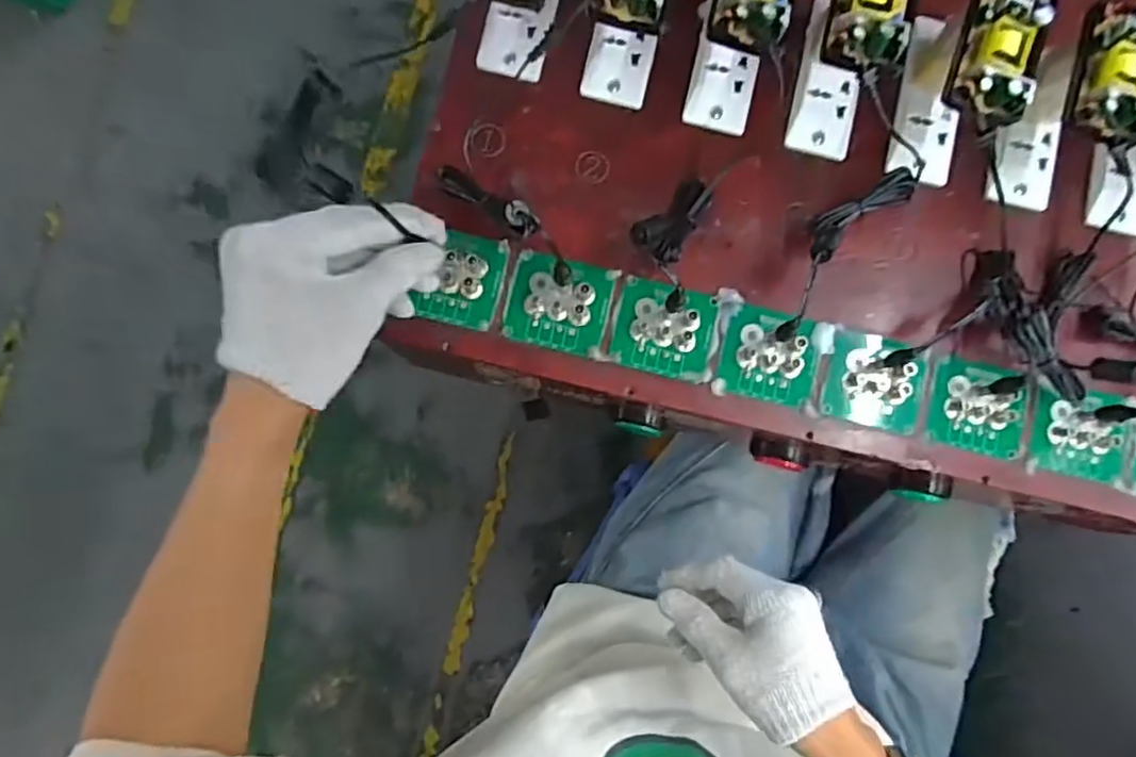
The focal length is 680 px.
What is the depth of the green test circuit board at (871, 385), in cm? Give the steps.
Edge pixels: (825, 371), (924, 396)
Real size ~ 7.0 cm
Size in pixels = sqrt((924 - 825)**2 + (396 - 371)**2) = 102 px
Distance from the camera = focal length * real size / size in pixels = 680 * 7.0 / 102 = 46.7 cm
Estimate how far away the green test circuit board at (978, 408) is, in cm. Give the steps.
Edge pixels: (929, 398), (1026, 419)
Real size ~ 6.8 cm
Size in pixels = sqrt((1026 - 929)**2 + (419 - 398)**2) = 99 px
Distance from the camera = focal length * real size / size in pixels = 680 * 6.8 / 99 = 46.7 cm
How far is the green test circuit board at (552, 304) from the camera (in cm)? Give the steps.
Edge pixels: (509, 290), (609, 316)
Real size ~ 7.0 cm
Size in pixels = sqrt((609 - 509)**2 + (316 - 290)**2) = 103 px
Distance from the camera = focal length * real size / size in pixels = 680 * 7.0 / 103 = 46.2 cm
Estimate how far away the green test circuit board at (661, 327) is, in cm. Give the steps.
Edge pixels: (612, 319), (715, 345)
Real size ~ 7.3 cm
Size in pixels = sqrt((715 - 612)**2 + (345 - 319)**2) = 106 px
Distance from the camera = focal length * real size / size in pixels = 680 * 7.3 / 106 = 46.8 cm
